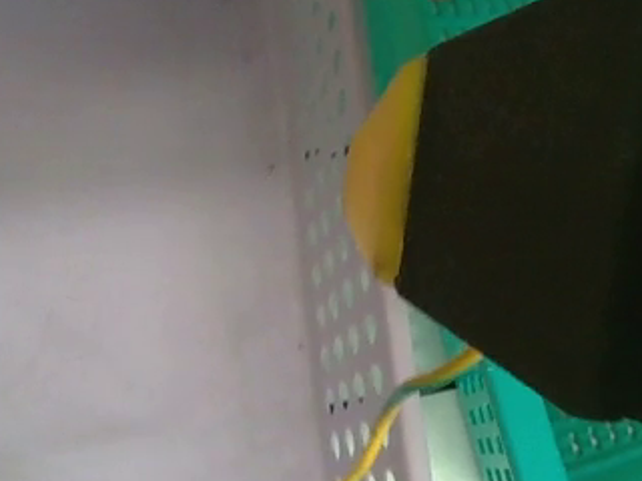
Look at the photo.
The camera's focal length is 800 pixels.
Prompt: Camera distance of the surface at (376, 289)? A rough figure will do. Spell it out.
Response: Twenty-two centimetres

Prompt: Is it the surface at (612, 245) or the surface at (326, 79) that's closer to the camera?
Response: The surface at (612, 245)

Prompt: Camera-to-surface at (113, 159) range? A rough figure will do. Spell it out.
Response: Thirty centimetres

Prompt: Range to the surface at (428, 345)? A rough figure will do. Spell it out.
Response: Twenty-nine centimetres

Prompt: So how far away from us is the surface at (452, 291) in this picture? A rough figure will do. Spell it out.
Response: Eleven centimetres

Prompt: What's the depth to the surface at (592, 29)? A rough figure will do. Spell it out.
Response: Ten centimetres

